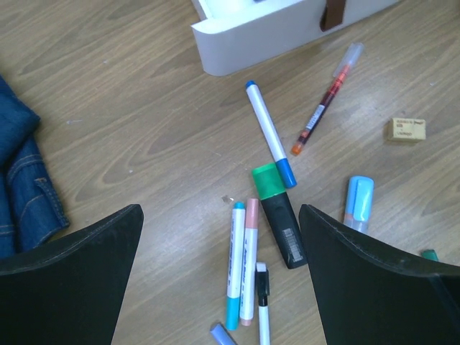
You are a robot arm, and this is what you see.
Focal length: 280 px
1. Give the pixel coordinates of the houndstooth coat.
This photo doesn't show any houndstooth coat.
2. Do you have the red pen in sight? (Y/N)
Y.
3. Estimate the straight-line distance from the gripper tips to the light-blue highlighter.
Approx. 18.0 centimeters.
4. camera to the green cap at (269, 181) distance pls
Approx. 28.2 centimeters.
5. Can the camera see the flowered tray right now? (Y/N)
N.
